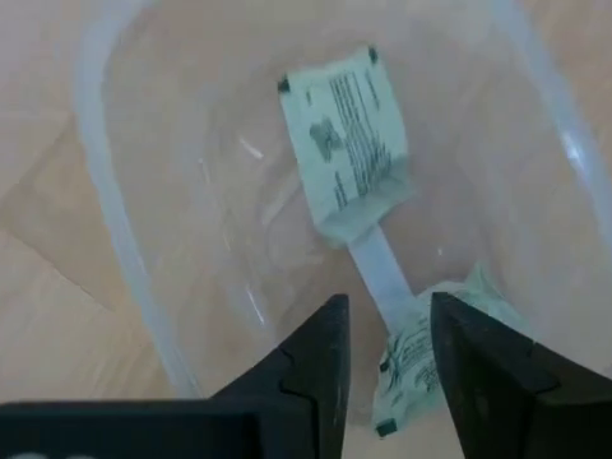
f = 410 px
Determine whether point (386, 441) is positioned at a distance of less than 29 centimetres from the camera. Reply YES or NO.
YES
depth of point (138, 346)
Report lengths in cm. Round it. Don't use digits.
Fourteen centimetres
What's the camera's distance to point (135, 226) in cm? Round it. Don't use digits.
Fourteen centimetres
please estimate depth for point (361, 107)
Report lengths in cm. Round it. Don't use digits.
Twelve centimetres
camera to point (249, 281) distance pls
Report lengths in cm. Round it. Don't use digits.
Fourteen centimetres
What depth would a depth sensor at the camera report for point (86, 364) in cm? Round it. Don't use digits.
Fourteen centimetres
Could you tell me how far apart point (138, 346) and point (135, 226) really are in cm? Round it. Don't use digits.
Four centimetres
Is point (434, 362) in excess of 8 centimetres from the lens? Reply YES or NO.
YES
